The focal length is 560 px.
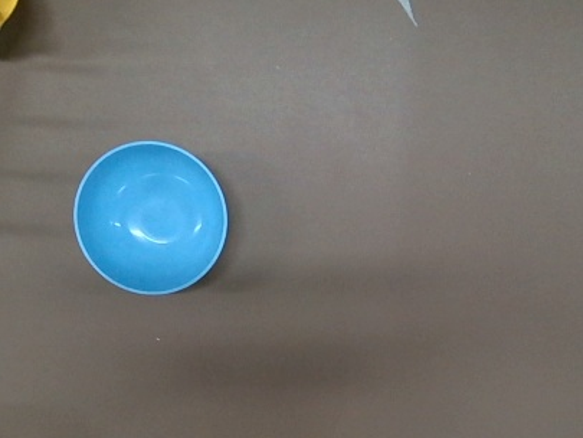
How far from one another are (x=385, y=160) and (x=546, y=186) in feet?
0.523

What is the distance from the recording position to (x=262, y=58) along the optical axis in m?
0.533

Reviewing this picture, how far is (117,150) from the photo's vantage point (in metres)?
0.481

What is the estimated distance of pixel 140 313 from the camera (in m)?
0.548

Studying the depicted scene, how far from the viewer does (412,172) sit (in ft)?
1.784

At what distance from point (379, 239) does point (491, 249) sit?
112mm

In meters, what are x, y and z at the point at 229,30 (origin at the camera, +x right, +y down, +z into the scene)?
(-0.057, -0.172, 0.530)

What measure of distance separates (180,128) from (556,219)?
1.227ft

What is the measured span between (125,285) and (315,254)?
0.182 metres

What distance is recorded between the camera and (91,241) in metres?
0.494

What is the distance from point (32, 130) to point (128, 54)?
0.117m

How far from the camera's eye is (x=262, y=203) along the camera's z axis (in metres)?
0.543

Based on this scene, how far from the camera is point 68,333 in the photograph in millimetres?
547

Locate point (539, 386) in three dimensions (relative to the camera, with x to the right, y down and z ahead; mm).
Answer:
(255, 173, 563)

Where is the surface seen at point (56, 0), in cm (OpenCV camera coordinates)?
(-21.6, -19.9, 52.5)

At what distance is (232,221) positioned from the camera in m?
0.543

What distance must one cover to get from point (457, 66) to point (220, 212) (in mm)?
259

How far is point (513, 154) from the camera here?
54.5cm
